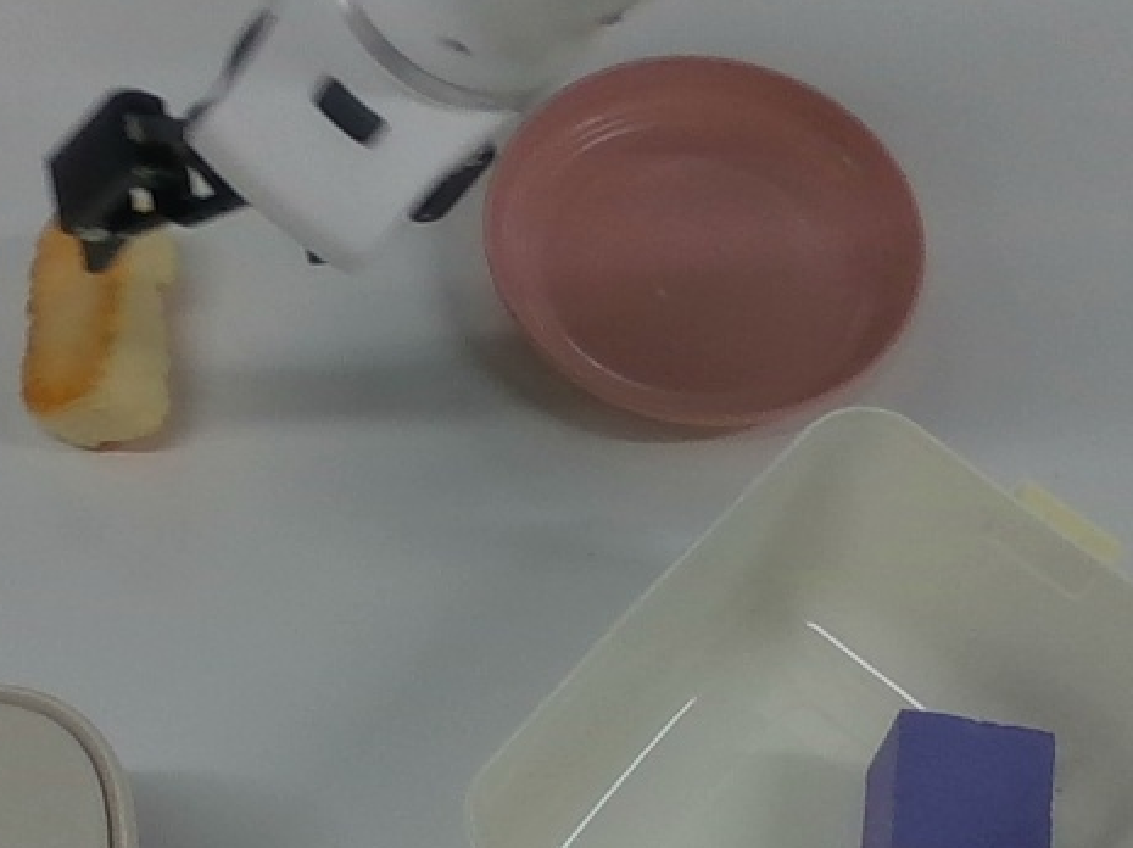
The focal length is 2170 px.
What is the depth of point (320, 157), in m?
0.609
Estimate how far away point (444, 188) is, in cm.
77.2
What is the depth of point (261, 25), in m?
0.609
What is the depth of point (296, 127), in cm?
60.8
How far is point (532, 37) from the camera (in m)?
0.596
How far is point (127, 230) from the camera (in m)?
0.754
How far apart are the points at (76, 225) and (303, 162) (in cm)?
15.2
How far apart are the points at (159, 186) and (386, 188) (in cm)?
14.9
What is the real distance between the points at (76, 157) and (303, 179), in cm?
15.1
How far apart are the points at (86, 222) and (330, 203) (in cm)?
15.3
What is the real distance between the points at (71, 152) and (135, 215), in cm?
3.1
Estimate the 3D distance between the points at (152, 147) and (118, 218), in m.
0.054
